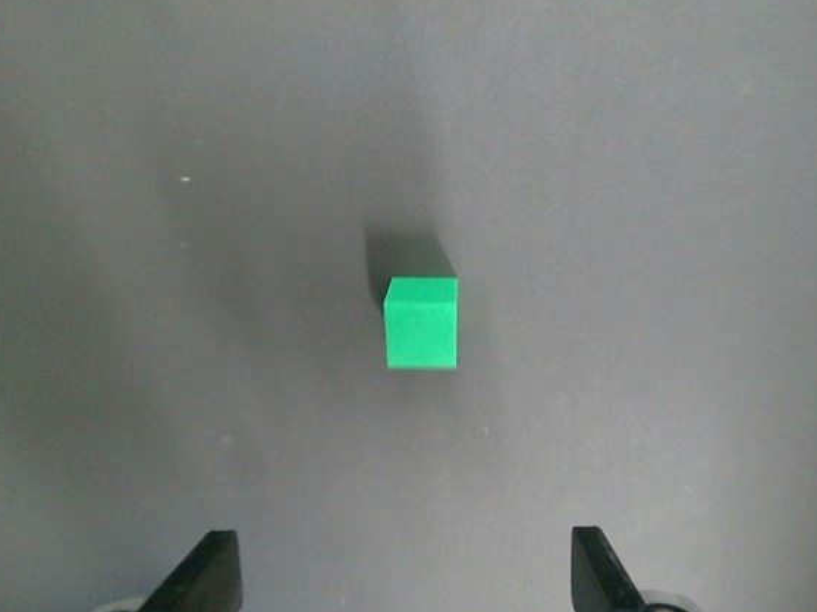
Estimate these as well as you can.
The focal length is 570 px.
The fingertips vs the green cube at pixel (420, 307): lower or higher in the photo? In the photo, the fingertips appear lower than the green cube at pixel (420, 307).
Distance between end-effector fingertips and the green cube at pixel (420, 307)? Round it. From the end effector fingertips to the green cube at pixel (420, 307) it is 0.14m.
